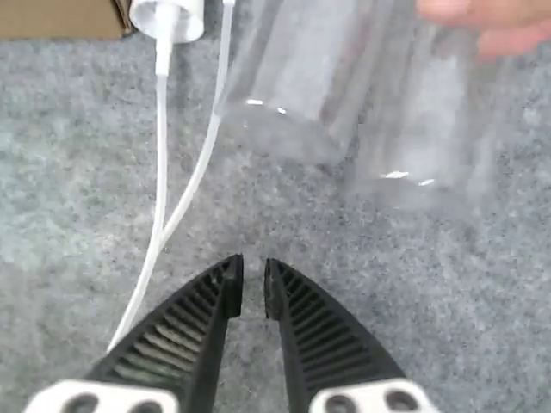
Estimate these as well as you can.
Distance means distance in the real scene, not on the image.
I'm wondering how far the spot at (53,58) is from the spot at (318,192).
103 mm
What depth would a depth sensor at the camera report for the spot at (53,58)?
134 mm
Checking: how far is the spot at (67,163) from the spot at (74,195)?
11 mm
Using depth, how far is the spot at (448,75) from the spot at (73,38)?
139 mm
